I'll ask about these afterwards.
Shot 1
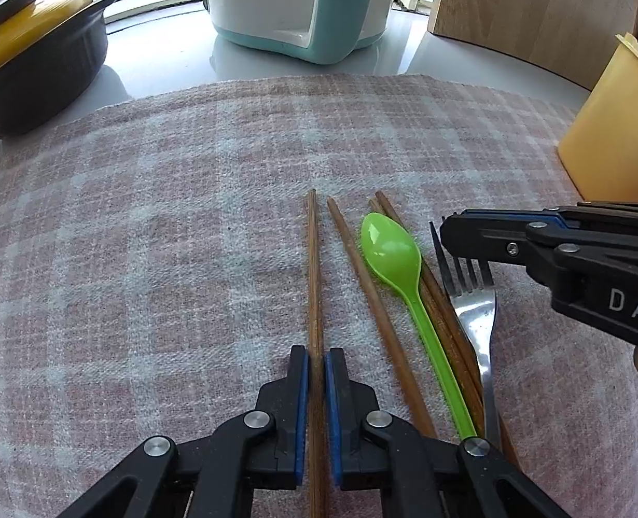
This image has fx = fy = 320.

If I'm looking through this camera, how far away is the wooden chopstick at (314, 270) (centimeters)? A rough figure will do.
Roughly 14 cm from the viewpoint.

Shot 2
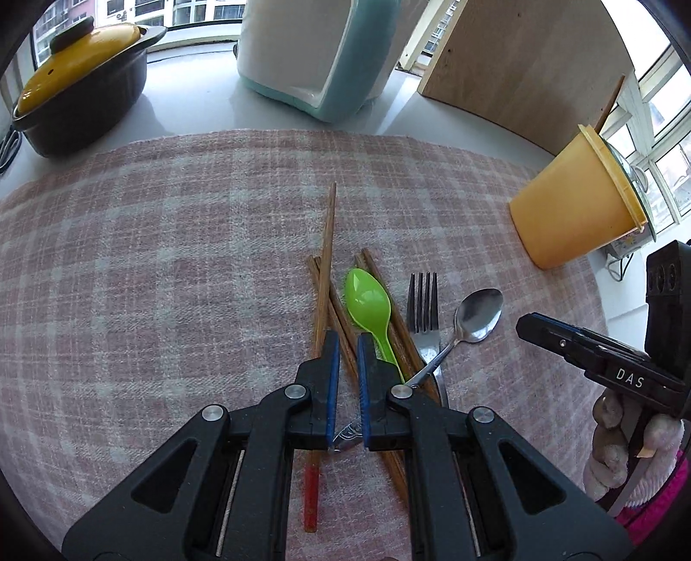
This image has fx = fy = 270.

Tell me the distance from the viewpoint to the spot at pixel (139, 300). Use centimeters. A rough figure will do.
I'd estimate 12 cm.

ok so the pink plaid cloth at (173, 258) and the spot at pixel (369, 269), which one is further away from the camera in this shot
My answer is the spot at pixel (369, 269).

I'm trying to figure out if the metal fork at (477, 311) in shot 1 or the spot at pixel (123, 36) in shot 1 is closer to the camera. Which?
The metal fork at (477, 311) in shot 1, I think.

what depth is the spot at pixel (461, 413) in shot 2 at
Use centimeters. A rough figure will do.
Estimated at 7 cm.

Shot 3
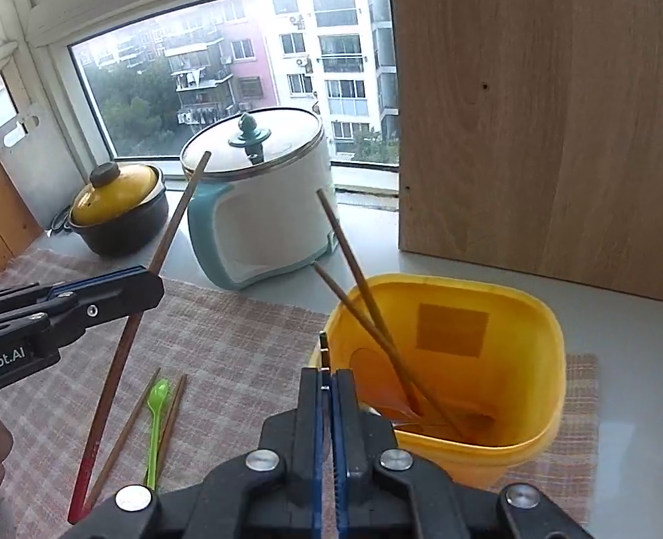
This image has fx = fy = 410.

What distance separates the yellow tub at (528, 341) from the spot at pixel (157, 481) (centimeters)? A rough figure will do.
Around 33 cm.

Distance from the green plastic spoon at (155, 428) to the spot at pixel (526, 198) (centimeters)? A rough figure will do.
44 cm

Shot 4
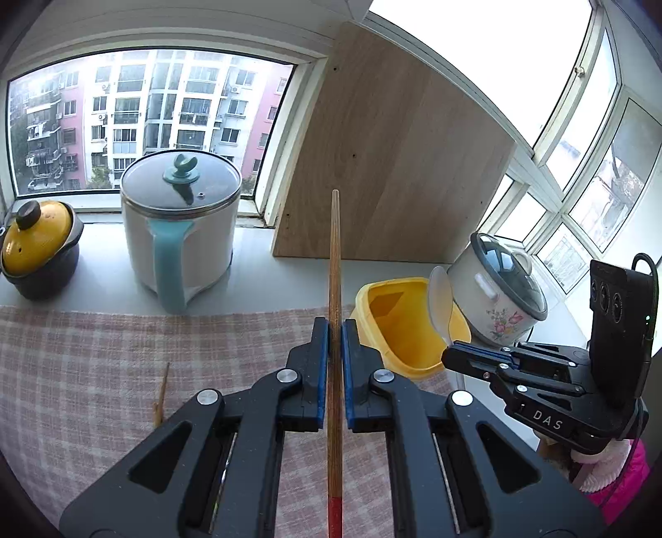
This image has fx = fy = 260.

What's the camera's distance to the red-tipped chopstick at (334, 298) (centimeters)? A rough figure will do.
That's 13 cm.

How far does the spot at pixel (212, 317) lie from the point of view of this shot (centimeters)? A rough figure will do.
About 32 cm from the camera.

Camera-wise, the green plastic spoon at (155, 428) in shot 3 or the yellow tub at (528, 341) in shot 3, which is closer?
That's the yellow tub.

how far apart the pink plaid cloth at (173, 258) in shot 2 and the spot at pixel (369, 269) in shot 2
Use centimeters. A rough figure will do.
Just about 12 cm.

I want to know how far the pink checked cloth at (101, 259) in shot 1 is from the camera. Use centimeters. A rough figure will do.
Looks like 13 cm.

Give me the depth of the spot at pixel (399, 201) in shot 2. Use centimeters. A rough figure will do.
Roughly 20 cm from the viewpoint.

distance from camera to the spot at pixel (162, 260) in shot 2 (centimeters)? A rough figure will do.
Depth: 13 cm.

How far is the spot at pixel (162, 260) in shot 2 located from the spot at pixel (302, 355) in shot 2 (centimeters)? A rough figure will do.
Around 10 cm.

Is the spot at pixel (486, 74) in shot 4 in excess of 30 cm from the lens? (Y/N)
Y.

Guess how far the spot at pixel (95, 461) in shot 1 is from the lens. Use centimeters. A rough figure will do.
Maybe 9 cm.

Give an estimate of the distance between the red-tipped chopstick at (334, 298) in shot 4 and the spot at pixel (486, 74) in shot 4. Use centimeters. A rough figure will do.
It's about 73 cm.

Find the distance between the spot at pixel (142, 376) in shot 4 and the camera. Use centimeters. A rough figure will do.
Roughly 22 cm.

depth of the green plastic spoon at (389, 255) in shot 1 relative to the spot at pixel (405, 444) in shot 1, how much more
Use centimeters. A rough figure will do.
Roughly 7 cm farther from the camera.

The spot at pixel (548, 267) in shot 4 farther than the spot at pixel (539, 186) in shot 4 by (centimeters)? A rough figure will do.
That's about 46 cm.

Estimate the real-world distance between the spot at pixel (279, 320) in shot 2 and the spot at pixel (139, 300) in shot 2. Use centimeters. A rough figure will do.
9 cm

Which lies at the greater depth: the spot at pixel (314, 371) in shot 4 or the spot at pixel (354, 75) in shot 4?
The spot at pixel (354, 75) in shot 4 sits farther back.

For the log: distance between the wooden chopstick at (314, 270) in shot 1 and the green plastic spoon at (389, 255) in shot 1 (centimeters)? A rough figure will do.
approx 3 cm

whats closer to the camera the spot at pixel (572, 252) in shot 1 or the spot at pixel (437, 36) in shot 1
Pretty sure it's the spot at pixel (572, 252) in shot 1.

